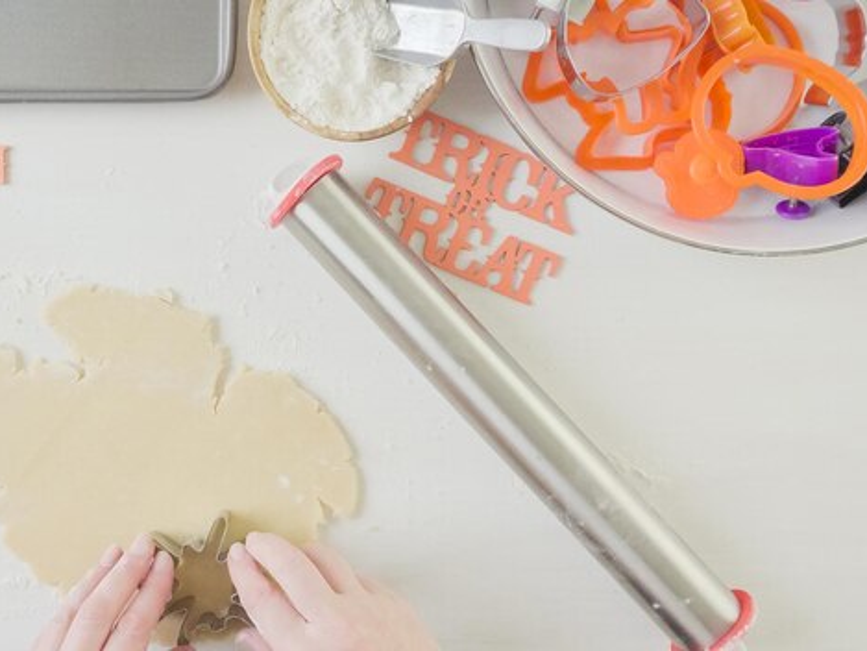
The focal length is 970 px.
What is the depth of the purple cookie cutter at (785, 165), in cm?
61.1
